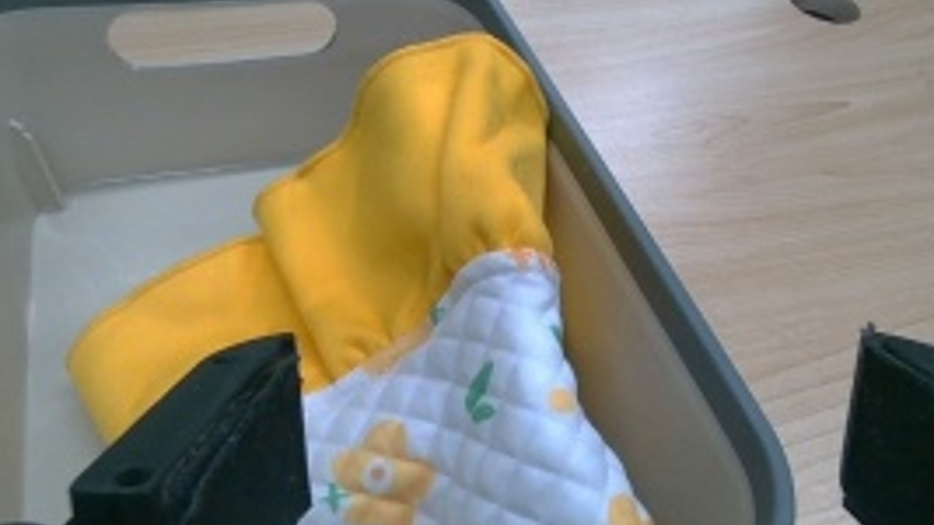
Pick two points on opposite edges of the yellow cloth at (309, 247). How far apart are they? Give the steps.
Real size ≈ 16.8 cm
Edge pixels: (77, 384), (545, 110)
Size in pixels = √((545 - 77)² + (384 - 110)²) = 542 px
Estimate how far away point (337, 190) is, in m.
0.238
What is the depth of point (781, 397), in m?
0.290
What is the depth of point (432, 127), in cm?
21.1
